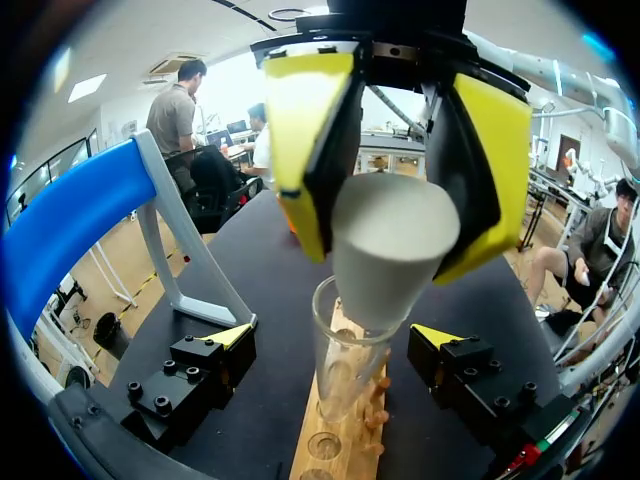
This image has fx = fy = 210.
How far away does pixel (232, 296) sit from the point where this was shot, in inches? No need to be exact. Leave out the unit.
9

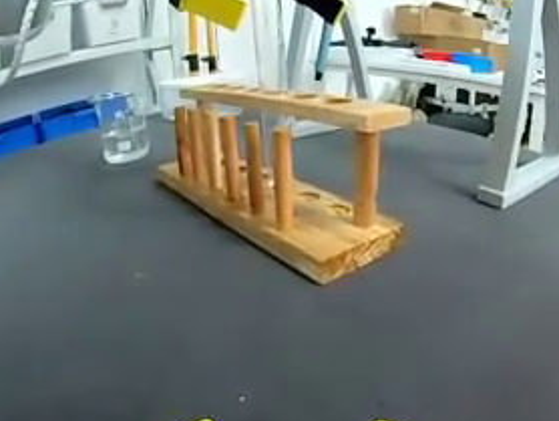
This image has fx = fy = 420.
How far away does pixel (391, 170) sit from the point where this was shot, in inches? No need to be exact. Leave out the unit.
15

